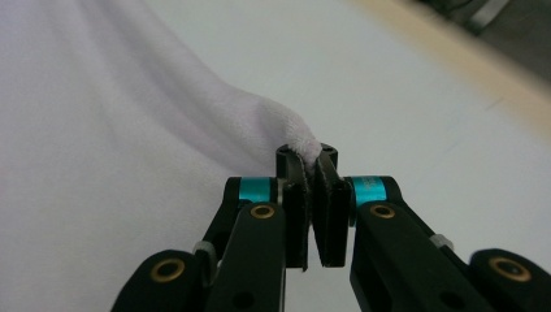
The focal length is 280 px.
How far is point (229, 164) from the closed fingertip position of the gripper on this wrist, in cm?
8.7

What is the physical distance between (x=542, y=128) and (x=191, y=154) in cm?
26.9

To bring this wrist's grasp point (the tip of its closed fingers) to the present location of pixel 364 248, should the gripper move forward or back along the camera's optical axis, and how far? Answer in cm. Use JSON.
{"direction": "back", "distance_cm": 4.3}

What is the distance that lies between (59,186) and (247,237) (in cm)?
17.7

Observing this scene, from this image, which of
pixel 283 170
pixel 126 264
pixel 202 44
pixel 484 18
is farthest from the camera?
pixel 484 18

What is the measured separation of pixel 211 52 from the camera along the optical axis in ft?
0.79

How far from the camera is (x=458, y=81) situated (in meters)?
0.24

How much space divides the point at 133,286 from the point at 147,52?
22.9cm

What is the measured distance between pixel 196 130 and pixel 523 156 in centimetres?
23.8

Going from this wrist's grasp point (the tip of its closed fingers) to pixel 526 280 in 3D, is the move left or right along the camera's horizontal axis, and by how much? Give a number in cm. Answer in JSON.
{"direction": "right", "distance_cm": 3.7}

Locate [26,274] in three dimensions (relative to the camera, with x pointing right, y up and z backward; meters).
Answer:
(-0.137, -0.066, -0.155)

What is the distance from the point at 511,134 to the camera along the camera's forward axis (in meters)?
0.21

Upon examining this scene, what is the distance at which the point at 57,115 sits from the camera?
0.20 metres

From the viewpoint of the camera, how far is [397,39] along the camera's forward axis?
0.851ft

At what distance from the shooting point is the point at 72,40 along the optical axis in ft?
0.79

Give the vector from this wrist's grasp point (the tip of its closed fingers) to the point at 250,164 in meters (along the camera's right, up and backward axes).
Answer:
(-0.025, 0.001, -0.074)

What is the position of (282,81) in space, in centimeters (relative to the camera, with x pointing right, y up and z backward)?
(0.6, 6.0, -23.0)

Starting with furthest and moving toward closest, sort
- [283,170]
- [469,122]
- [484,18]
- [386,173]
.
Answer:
[484,18], [469,122], [386,173], [283,170]

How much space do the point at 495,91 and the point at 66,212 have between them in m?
0.34

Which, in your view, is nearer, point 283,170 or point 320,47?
point 283,170

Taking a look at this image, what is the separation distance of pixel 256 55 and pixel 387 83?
0.370ft

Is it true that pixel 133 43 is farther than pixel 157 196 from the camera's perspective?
Yes

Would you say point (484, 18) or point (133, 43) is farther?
point (484, 18)

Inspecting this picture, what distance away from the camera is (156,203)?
176mm

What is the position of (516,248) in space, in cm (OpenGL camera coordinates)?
(15.0, -5.8, -17.4)

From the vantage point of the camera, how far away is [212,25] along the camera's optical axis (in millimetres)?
257

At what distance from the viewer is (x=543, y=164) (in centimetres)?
20.3
